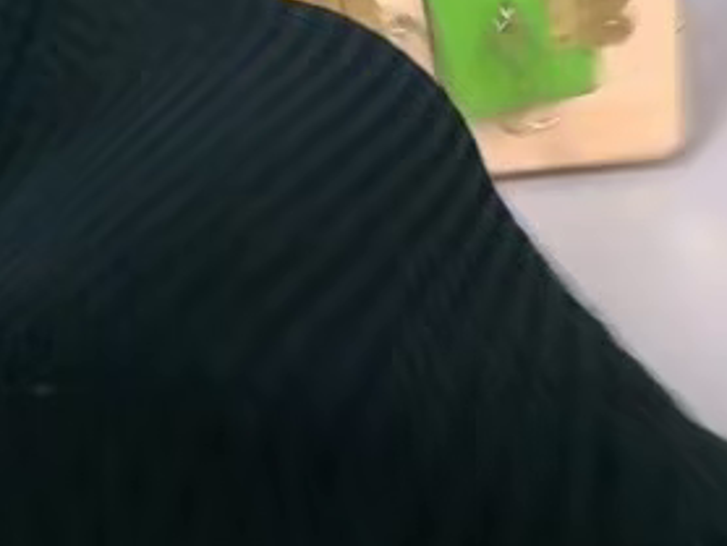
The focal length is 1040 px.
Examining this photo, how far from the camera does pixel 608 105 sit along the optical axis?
0.973 ft

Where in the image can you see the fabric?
[160, 320]

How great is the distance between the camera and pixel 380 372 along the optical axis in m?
0.061

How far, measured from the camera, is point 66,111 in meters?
0.086

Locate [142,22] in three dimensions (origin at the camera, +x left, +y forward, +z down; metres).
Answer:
(0.019, 0.092, -0.022)

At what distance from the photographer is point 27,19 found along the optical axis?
0.295ft

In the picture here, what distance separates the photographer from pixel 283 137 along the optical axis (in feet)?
0.238

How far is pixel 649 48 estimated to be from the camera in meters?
0.287

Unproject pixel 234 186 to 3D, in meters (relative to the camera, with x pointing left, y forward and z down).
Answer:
(0.008, 0.068, -0.006)

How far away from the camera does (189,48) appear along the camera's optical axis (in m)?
0.088

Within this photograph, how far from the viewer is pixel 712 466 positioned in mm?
67

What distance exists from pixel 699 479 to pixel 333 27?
0.048m
